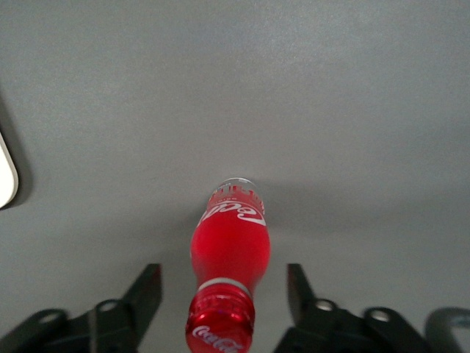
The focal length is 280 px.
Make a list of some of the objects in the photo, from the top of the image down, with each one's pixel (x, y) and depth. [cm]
white plastic object: [9, 177], 28.5 cm
red Coca-Cola bottle: [230, 247], 15.6 cm

